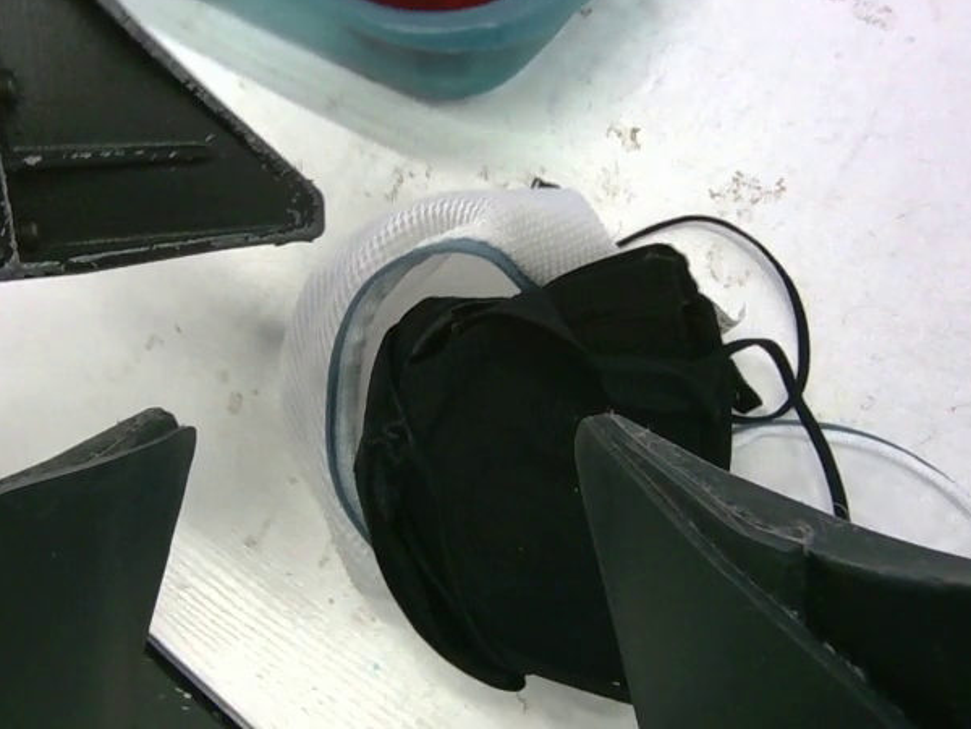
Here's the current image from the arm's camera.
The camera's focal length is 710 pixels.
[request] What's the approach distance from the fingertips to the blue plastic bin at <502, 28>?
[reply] 0.237 m
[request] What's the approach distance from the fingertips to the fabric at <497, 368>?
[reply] 0.056 m
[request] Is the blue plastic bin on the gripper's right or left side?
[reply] Right
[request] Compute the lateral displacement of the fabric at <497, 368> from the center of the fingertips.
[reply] Right by 0.036 m
